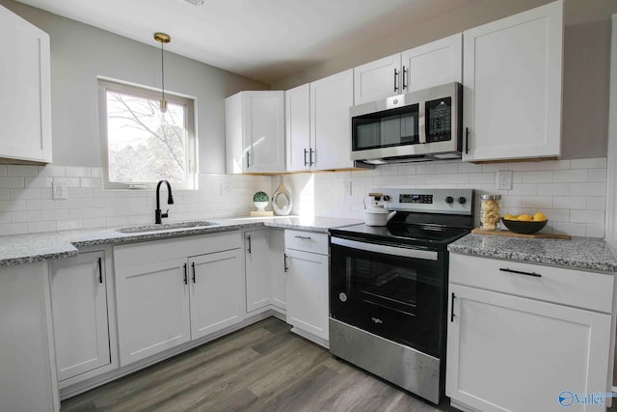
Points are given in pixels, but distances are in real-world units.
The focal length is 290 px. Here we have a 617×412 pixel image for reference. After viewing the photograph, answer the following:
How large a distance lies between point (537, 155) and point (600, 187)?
0.42 metres

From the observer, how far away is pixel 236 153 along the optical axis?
9.62 feet

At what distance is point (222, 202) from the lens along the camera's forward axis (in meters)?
3.01

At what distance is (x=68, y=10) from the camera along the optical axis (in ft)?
6.50

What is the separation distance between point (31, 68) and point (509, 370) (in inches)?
115

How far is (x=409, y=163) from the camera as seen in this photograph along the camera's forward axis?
2.29 metres

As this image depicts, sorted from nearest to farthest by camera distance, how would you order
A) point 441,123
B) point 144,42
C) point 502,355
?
point 502,355 < point 441,123 < point 144,42

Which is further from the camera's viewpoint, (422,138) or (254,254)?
(254,254)

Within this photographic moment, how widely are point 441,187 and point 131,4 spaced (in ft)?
8.04

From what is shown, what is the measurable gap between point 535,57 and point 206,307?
8.46 feet

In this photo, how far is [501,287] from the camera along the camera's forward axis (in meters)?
1.36

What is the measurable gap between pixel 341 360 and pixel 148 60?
112 inches

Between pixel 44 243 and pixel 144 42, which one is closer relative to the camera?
pixel 44 243

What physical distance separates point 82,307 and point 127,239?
17.0 inches

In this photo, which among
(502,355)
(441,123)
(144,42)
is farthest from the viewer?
(144,42)

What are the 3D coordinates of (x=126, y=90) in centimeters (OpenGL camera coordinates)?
(-151, 96, -243)

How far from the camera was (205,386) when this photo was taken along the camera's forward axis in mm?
1764

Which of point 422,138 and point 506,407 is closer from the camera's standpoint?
point 506,407

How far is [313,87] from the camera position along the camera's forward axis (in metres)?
2.54

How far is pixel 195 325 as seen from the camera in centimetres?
214

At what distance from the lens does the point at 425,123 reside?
179 centimetres

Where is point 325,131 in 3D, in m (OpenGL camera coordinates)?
(0.14, 0.63, -2.48)

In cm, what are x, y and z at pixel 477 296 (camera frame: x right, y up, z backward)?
(82, -44, -143)
